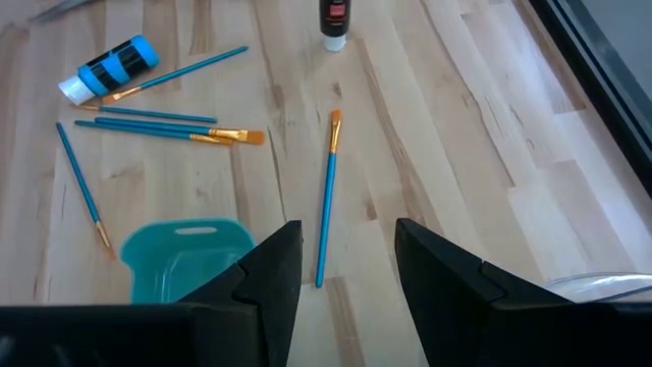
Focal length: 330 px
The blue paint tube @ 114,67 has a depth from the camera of 35 centimeters.
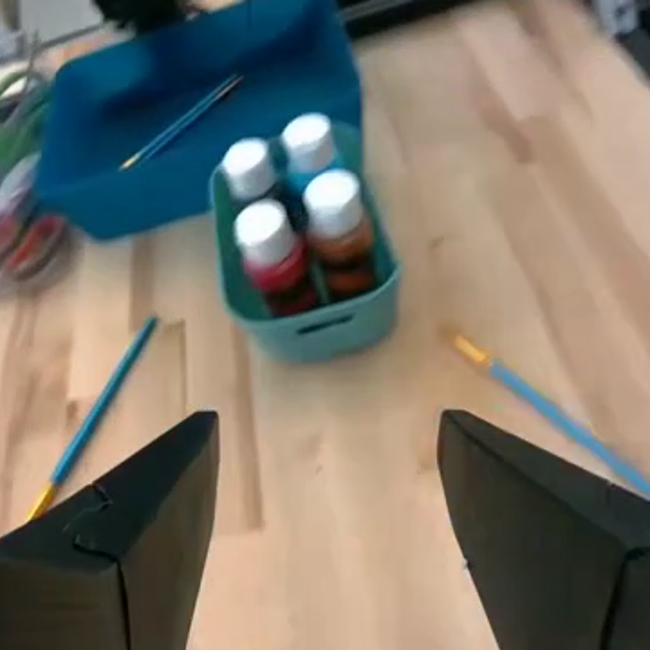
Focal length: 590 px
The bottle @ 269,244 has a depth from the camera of 30 centimeters.
